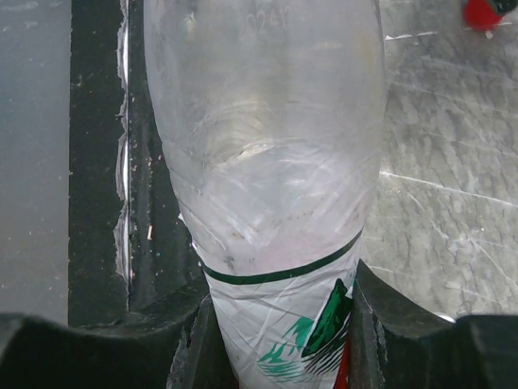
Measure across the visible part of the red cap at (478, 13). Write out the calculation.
Real span ≈ 3.0 cm
Edges: (466, 4), (494, 26)
Span in pixels = sqrt((494 - 466)^2 + (26 - 4)^2) = 36 px
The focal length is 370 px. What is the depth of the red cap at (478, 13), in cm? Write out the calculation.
Depth = focal length * real span / span in pixels = 370 * 3.0 / 36 = 30.8 cm
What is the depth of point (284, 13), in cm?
7.3
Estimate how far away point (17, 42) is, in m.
0.350
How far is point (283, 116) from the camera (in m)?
0.073
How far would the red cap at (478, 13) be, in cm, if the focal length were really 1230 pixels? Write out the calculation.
Depth = focal length * real span / span in pixels = 1230 * 3.0 / 36 = 102.5 cm
